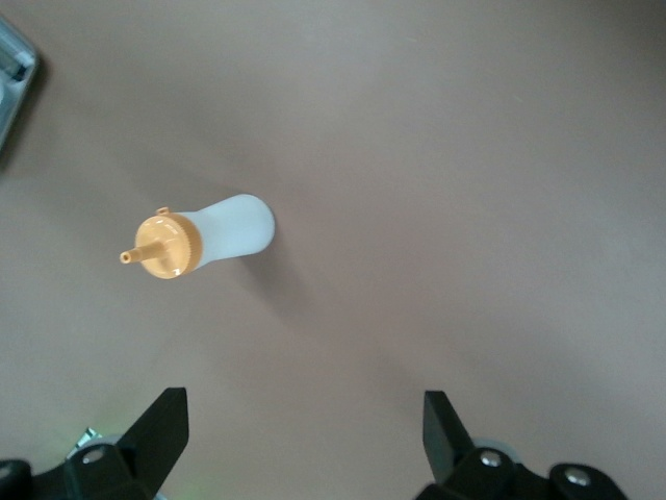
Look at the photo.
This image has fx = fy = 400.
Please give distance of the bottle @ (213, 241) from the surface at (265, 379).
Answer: Approx. 23.5 centimetres.
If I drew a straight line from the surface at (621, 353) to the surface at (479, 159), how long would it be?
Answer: Approx. 24.5 centimetres.
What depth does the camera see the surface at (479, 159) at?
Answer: Approx. 40.4 centimetres.
